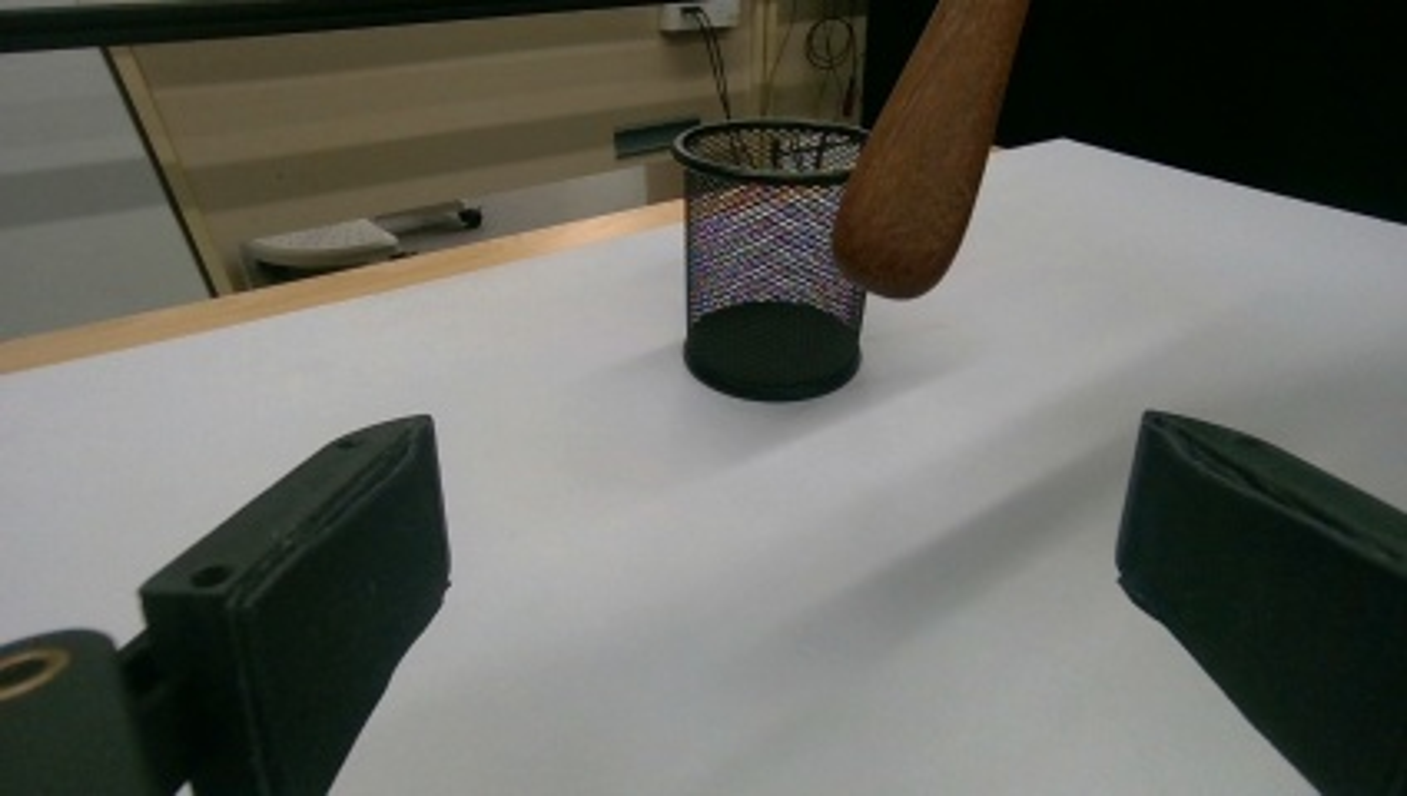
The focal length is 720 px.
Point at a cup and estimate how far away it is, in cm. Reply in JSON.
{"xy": [774, 273], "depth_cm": 28.1}
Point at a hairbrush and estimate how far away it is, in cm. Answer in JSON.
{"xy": [920, 150], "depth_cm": 16.5}
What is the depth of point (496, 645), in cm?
20.7
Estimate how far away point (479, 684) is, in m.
0.197
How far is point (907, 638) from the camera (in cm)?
20.7
